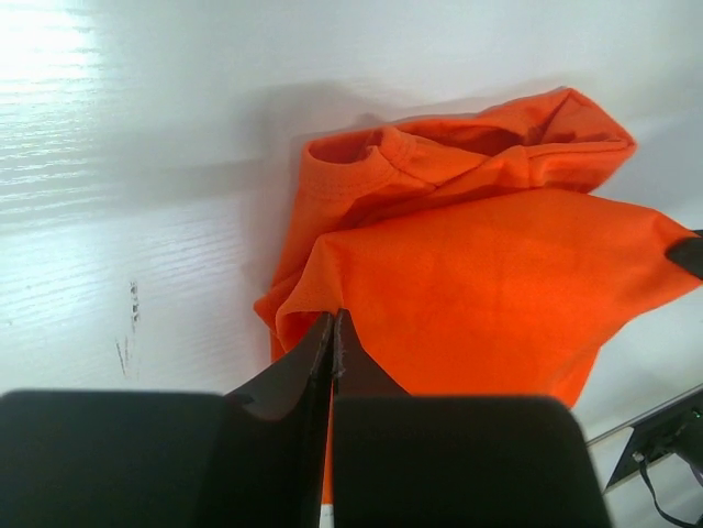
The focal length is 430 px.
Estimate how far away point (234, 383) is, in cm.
22.3
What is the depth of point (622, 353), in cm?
38.9
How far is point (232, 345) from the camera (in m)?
0.21
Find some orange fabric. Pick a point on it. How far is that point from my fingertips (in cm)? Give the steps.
Where the fingertips would meet: at (333, 316), depth ≈ 14.9 cm
Orange fabric: at (484, 277), depth ≈ 17.5 cm
Forward = object depth - fingertip depth = 17.5 - 14.9 = 2.6 cm
Right of the fingertips ≈ 6.0 cm
Down from the fingertips ≈ -1.3 cm
Straight-line distance = √(forward² + right² + down²) = √(2.6² + 6.0² + (-1.3)²) = 6.7 cm
